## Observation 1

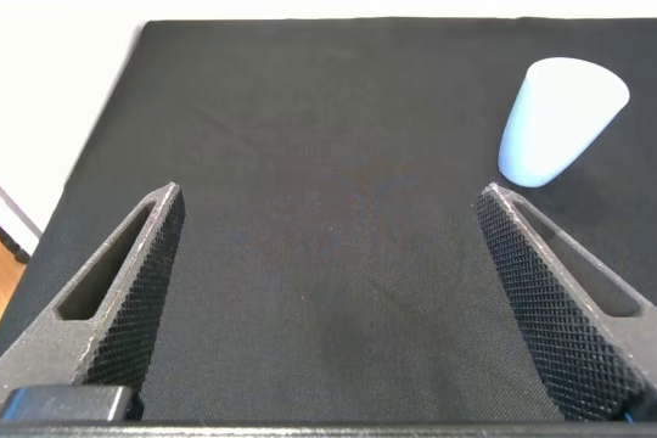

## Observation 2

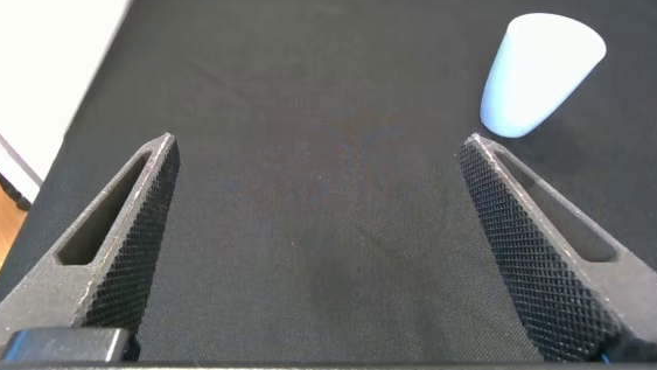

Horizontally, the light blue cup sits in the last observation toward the right.
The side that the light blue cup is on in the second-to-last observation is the right.
